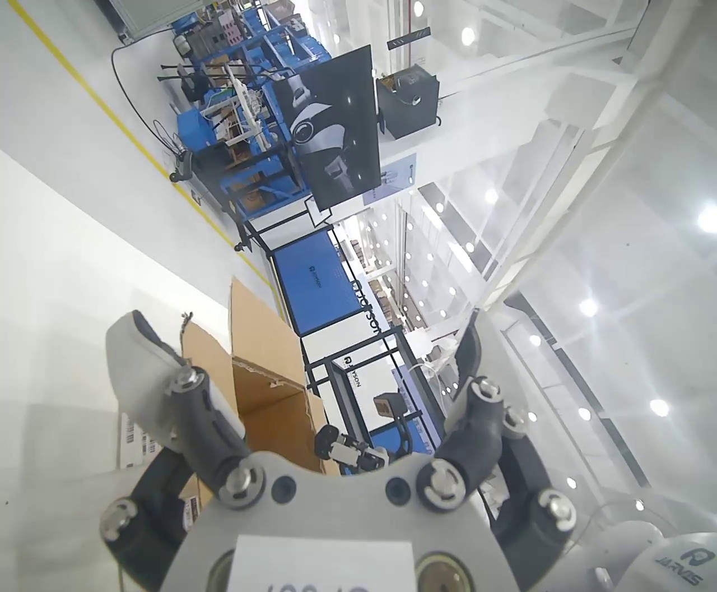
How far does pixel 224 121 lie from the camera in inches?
121.41

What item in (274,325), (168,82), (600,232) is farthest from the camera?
(600,232)

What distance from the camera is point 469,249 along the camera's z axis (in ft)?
25.840

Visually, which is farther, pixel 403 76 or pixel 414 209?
pixel 414 209

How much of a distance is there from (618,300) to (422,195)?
18.707 feet

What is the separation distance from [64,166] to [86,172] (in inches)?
5.19

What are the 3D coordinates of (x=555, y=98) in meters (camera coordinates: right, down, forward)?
(3.235, -3.070, 3.780)

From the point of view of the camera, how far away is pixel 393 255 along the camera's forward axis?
25.153ft

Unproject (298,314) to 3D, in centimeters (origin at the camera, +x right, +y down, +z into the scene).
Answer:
(-62.4, 19.4, 377.0)

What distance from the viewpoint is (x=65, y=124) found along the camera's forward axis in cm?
122.5

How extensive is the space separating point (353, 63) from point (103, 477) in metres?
2.717

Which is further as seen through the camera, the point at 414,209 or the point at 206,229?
the point at 414,209

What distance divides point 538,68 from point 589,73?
69.6 centimetres

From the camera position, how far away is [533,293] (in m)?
8.439

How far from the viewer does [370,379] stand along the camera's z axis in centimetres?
329.9

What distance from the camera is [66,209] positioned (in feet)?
1.148

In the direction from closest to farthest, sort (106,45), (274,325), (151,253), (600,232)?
(274,325), (151,253), (106,45), (600,232)

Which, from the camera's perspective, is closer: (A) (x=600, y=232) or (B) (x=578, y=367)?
(A) (x=600, y=232)

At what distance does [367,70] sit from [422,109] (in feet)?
5.376

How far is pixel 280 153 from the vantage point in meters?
2.554

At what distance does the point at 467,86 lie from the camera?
3677 millimetres

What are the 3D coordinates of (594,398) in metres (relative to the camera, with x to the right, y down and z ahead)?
(7.692, 2.975, 7.736)

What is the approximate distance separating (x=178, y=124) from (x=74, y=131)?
1813mm
